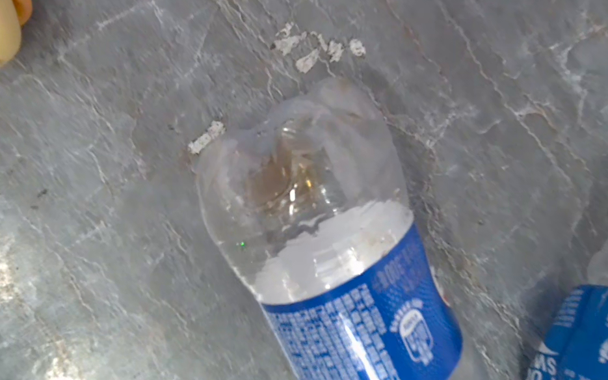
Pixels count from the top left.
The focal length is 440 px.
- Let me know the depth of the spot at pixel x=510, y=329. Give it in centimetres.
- 20.0 cm from the camera.
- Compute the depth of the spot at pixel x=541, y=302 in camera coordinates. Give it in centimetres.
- Close to 20.2 cm.
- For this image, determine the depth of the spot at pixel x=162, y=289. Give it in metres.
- 0.166 m or so.
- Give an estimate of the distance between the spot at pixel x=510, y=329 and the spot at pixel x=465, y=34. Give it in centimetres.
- Best guess: 12.3 cm.
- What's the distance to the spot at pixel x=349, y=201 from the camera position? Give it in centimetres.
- I'd estimate 12.0 cm.
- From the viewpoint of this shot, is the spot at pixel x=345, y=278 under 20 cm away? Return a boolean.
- True
